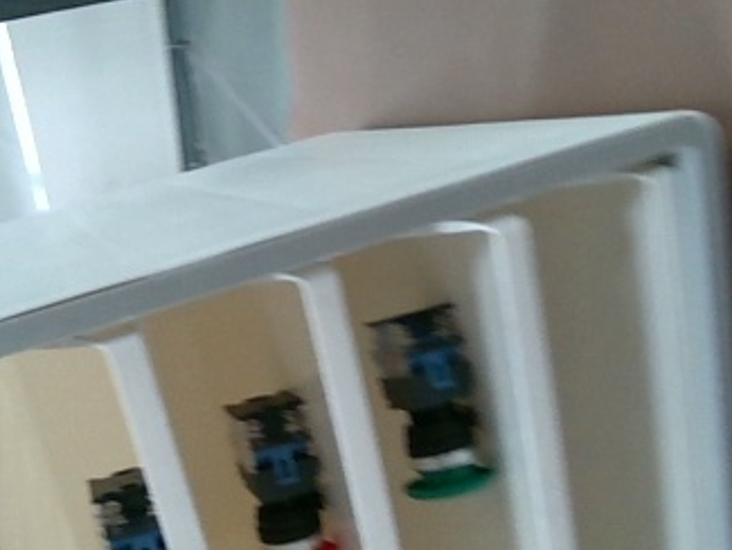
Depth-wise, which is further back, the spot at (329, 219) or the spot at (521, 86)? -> the spot at (521, 86)
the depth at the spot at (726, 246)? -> approximately 34.2 centimeters
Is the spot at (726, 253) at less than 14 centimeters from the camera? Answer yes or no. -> no
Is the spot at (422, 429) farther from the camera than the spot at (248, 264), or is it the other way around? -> the spot at (422, 429)
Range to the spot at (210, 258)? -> approximately 26.1 centimeters
